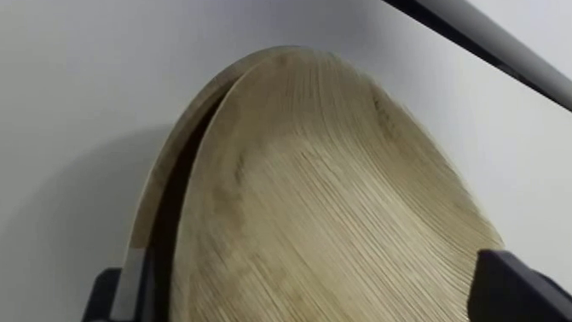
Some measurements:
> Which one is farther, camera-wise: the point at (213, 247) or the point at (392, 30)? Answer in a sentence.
Given the point at (213, 247) and the point at (392, 30), the farther one from the lens is the point at (392, 30).
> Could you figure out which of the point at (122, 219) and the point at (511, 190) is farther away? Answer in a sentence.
Of the two, the point at (122, 219) and the point at (511, 190), the farther is the point at (511, 190).
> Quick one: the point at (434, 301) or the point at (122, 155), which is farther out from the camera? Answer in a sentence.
Comparing the point at (122, 155) with the point at (434, 301), the object at greater depth is the point at (434, 301).
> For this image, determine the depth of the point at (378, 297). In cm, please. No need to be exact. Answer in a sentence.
The distance between the lens and the point at (378, 297) is 28 centimeters.
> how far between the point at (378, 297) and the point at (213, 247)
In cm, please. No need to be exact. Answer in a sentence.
Measured point to point, the point at (378, 297) and the point at (213, 247) are 10 centimeters apart.
